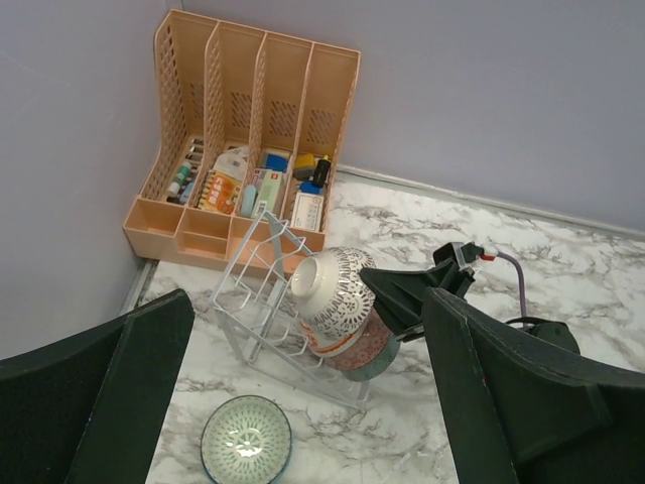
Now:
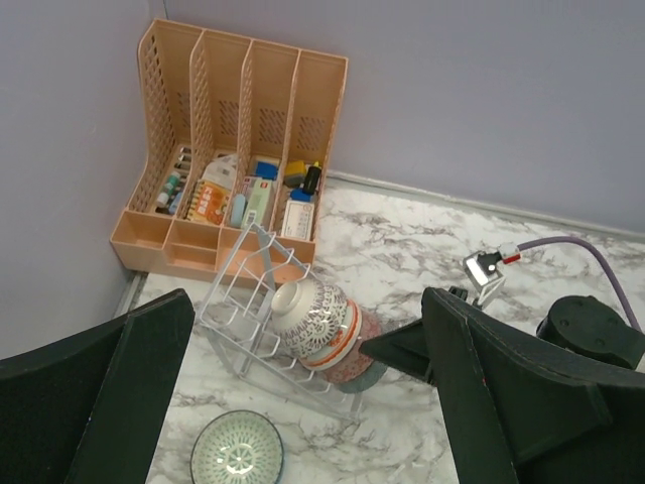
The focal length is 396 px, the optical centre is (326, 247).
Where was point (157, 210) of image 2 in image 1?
[168, 199]
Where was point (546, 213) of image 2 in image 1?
[553, 210]
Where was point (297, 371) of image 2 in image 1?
[304, 360]
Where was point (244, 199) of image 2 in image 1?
[254, 190]
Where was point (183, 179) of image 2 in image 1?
[194, 170]
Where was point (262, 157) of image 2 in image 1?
[272, 150]
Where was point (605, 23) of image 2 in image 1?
[617, 20]
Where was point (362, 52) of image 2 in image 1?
[374, 46]
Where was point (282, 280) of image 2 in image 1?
[291, 271]
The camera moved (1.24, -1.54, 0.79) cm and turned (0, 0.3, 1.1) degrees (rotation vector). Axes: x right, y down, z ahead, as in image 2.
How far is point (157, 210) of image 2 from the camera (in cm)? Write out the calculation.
Match in image 1: (168, 199)
Lens distortion: small
With the camera's turn undone = (168, 199) rotated by (0, -0.3, -1.1) degrees = (165, 202)
Shift in x = 165 - 157 = 8 px, too small to triangulate
Estimated depth ~ 75.4 cm
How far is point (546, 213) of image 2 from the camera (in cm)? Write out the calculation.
Match in image 1: (553, 210)
Lens distortion: small
With the camera's turn undone = (553, 210) rotated by (0, -0.3, -1.1) degrees = (550, 206)
Shift in y = 206 - 213 = -7 px, too small to triangulate
Estimated depth ~ 91.4 cm
